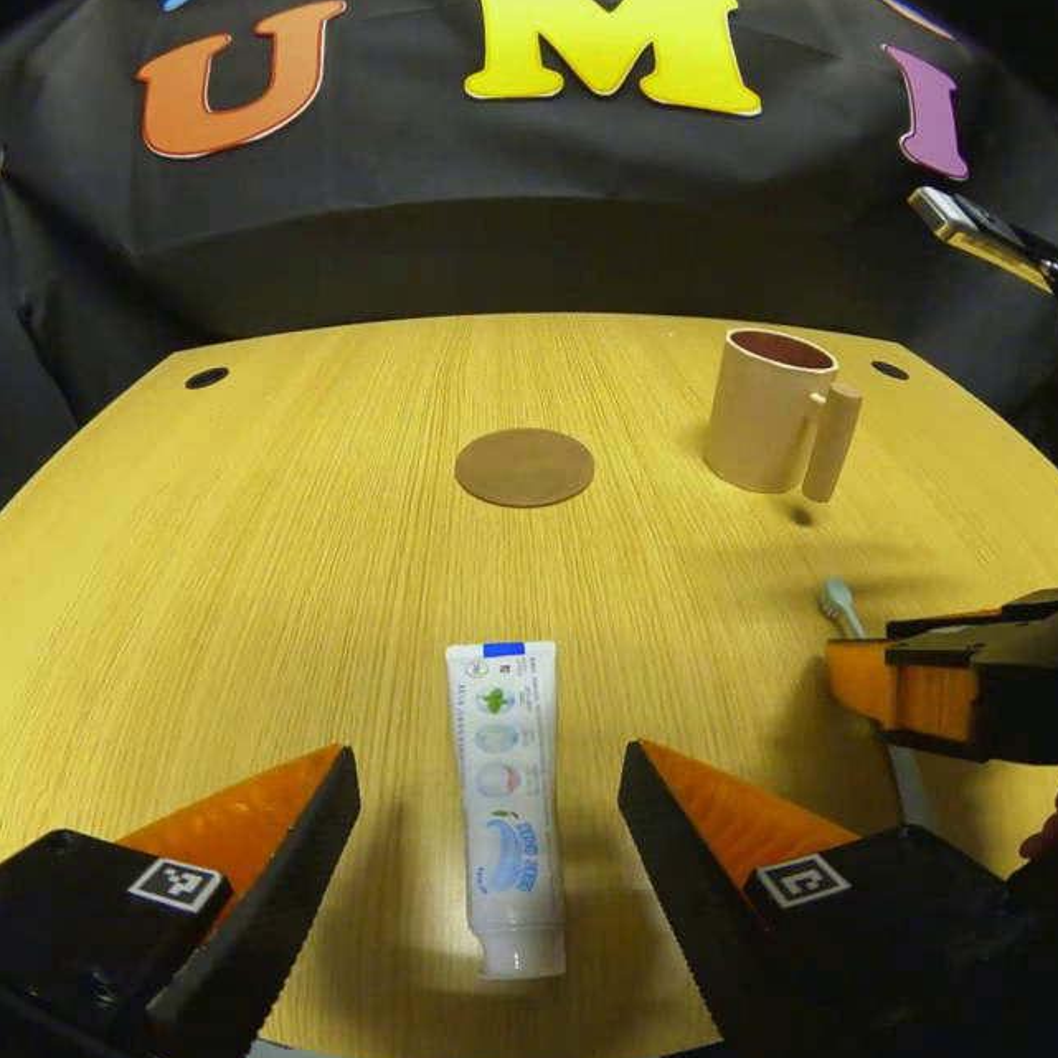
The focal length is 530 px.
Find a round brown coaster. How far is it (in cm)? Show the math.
Pixel: (524, 467)
Edges: (454, 467), (593, 467)
Span in pixels = 593 - 454 = 139 px
Real span ≈ 8.7 cm
Distance = focal length * real span / span in pixels = 530 * 8.7 / 139 = 33.2 cm
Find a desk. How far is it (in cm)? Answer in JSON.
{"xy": [236, 535], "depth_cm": 29.3}
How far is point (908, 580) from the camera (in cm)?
24.0
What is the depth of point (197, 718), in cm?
20.2
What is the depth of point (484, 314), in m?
0.572
